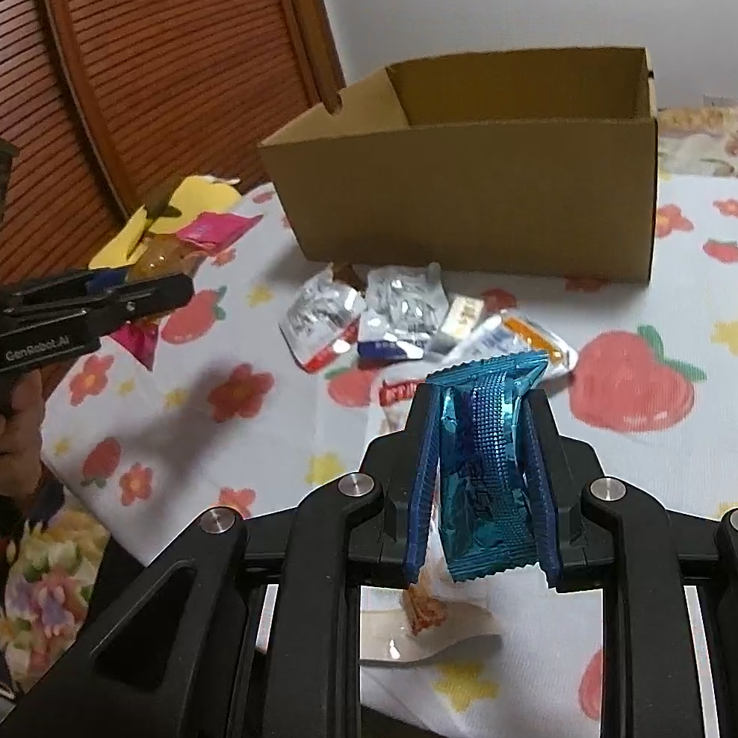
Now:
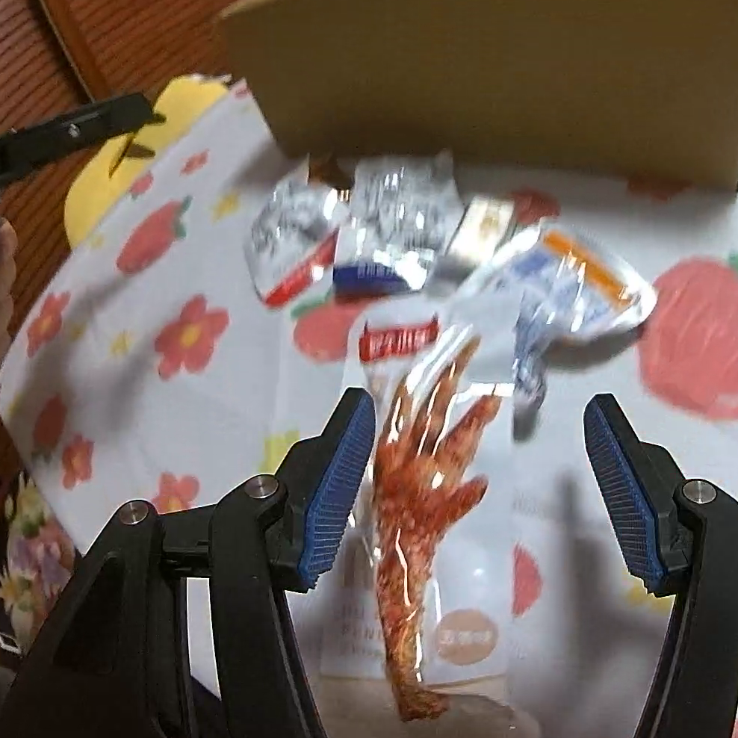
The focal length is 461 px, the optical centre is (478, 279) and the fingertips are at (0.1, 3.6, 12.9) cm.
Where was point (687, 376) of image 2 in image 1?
[603, 406]
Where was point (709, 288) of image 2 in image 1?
[621, 350]
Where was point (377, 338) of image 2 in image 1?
[391, 390]
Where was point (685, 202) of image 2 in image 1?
[608, 293]
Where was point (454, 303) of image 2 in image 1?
[445, 364]
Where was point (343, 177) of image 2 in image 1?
[358, 279]
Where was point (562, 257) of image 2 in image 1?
[516, 333]
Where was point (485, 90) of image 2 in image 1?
[463, 218]
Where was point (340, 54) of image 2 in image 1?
[357, 187]
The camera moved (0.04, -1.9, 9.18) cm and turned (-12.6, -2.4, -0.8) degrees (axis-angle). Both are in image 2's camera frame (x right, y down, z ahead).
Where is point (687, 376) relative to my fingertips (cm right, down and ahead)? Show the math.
In image 1: (603, 406)
Lens distortion: large, but it mostly cancels out here
Without the rotation = (603, 406) rotated by (12.6, 2.4, 0.8) degrees = (618, 304)
Disparity in y = 304 - 376 = -72 px
Pixels from centre = 304 - 279 = 25 px
Depth = (focal length * move down - pixels from centre * move ahead) / disparity = (461 * (-1.9) - 25 * 9.18) / (-72) = (-875.9 - 229.5) / (-72) = -1105.4 / (-72) = 15.4 cm
Right of the camera ~ 7.7 cm
Down from the camera ~ 3.6 cm
Offset = (right, down, depth) - fingertips = (7.7, 3.6, 15.4) - (0.1, 3.6, 12.9) = (7.6, 0.0, 2.5) cm
Would the fingertips close on that exact spot? no
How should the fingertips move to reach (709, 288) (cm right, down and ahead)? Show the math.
In image 1: (621, 350)
Lens distortion: too large to triangulate
Depth ~ 18.0 cm
Right of the camera ~ 9.9 cm
Down from the camera ~ 0.4 cm
Offset = (right, down, depth) - fingertips = (9.9, 0.4, 18.0) - (0.1, 3.6, 12.9) = (9.8, -3.2, 5.1) cm
Would the fingertips close on that exact spot? no
